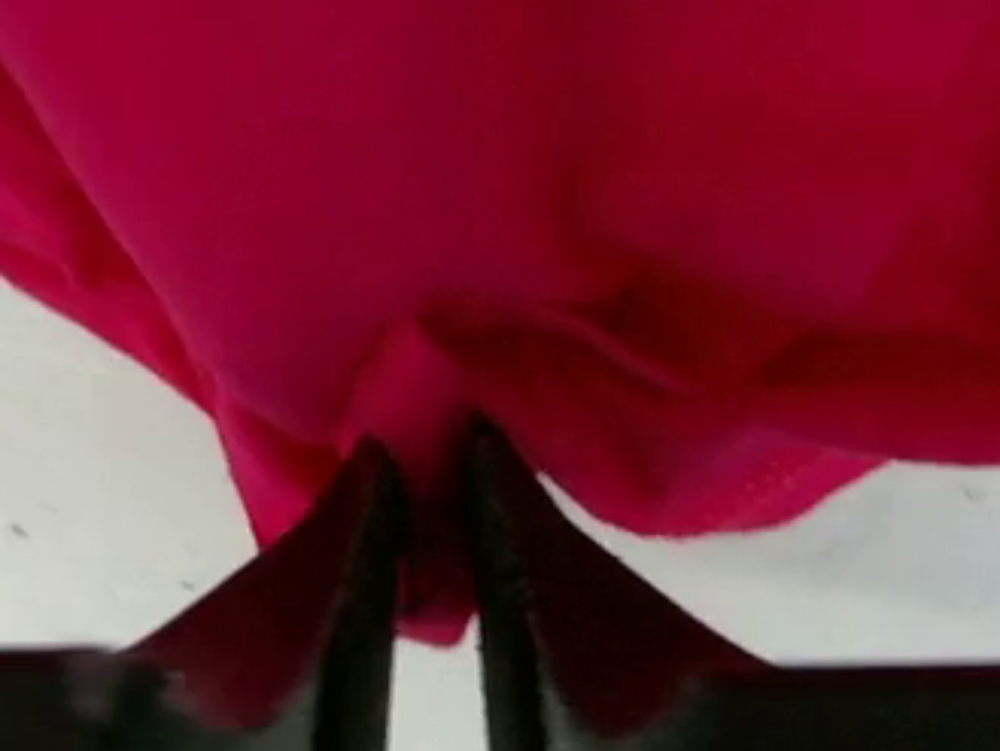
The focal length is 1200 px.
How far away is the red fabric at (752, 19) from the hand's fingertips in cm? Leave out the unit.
6.4
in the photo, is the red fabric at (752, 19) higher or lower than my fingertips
higher
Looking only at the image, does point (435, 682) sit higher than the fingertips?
no
